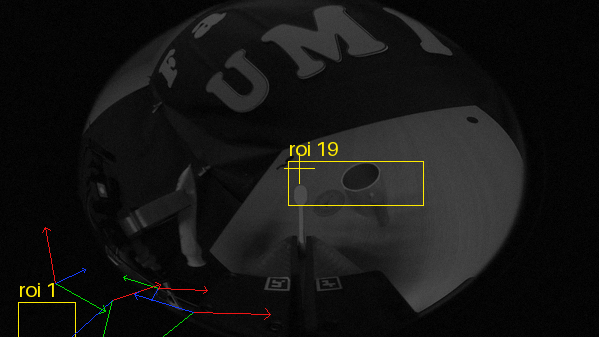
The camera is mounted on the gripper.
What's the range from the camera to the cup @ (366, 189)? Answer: 8.8 in
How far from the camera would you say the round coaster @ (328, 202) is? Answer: 15.1 in
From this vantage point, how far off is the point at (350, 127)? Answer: 23.2 in
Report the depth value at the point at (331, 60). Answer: 14.0 in
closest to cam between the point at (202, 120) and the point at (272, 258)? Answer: The point at (272, 258)
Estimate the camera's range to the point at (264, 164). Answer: 35.7 in
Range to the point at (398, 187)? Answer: 11.5 in
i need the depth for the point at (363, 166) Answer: 11.1 in
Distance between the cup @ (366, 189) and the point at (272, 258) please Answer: 7.3 in
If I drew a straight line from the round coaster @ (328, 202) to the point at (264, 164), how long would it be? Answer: 24.2 in
